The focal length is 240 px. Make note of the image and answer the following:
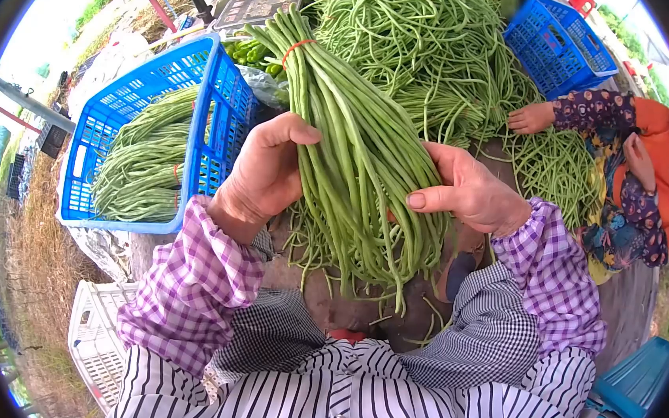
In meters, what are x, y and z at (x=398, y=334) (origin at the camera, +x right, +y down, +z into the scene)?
(0.175, 0.343, 0.583)

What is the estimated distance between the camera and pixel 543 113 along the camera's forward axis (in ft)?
1.492

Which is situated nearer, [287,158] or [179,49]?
[287,158]

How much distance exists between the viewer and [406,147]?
7.83 inches

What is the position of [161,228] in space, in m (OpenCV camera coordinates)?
(-0.283, 0.030, 0.324)

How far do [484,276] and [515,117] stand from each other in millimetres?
517

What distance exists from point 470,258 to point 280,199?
0.490 metres

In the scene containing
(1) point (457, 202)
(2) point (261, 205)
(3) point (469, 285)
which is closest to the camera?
(1) point (457, 202)

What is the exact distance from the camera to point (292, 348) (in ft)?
1.089

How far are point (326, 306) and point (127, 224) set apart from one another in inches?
20.27

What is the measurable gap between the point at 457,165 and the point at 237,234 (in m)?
0.211

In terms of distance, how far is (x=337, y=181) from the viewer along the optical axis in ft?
0.712

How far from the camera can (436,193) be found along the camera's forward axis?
191mm

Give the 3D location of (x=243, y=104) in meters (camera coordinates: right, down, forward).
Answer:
(-0.232, -0.265, 0.546)

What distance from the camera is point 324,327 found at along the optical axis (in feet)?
1.989

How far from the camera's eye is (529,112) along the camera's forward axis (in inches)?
18.64

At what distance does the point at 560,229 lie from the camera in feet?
0.496

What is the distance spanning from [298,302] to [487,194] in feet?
1.052

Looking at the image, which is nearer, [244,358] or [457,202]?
[457,202]

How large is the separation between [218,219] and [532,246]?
0.286m

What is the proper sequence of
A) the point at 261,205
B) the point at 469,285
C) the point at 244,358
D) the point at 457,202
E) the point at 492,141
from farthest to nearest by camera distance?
the point at 492,141 > the point at 469,285 > the point at 244,358 > the point at 261,205 > the point at 457,202

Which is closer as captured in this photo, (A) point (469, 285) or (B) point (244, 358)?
(B) point (244, 358)

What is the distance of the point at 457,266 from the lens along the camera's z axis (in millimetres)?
530
